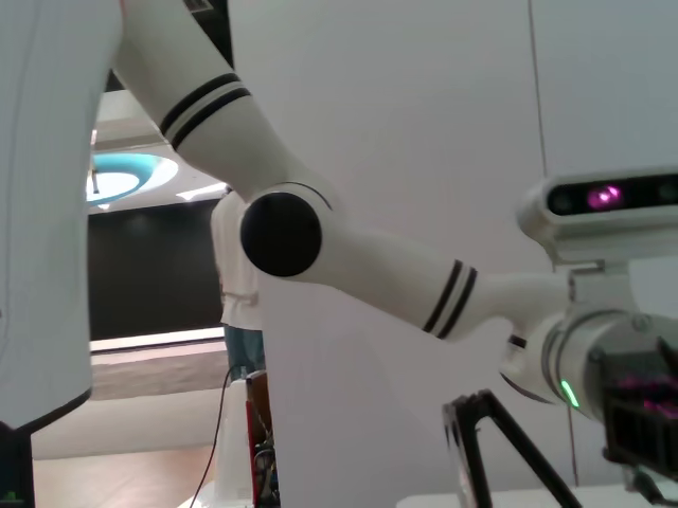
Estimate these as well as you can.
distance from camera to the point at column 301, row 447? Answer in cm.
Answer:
The point at column 301, row 447 sits about 79 cm away.
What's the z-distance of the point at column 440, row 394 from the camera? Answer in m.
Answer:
It's 0.76 m away.
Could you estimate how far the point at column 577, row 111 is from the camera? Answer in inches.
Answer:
Close to 29 in.
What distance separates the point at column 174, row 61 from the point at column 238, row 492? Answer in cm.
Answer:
roughly 120 cm
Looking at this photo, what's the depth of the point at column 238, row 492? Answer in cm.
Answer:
I'd say 143 cm.
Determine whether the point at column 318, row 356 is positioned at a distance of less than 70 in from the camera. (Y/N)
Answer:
Y
